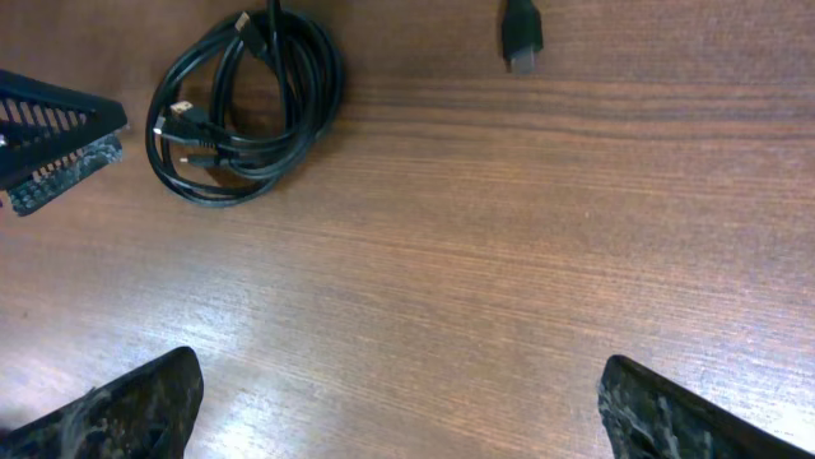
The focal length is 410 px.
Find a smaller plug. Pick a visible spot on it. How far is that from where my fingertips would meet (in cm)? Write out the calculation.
Where the fingertips would meet: pixel (402, 379), depth ≈ 9.5 cm
Smaller plug: pixel (522, 31), depth ≈ 22.1 cm
Ahead = object depth - fingertip depth = 22.1 - 9.5 = 12.6 cm
Right of the fingertips ≈ 6.4 cm
Down from the fingertips ≈ -14.1 cm
Total distance = √(ahead² + right² + down²) = √(12.6² + 6.4² + (-14.1)²) = 20.0 cm
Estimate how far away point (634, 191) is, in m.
0.212
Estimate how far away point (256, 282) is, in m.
0.304
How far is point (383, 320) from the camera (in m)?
0.267
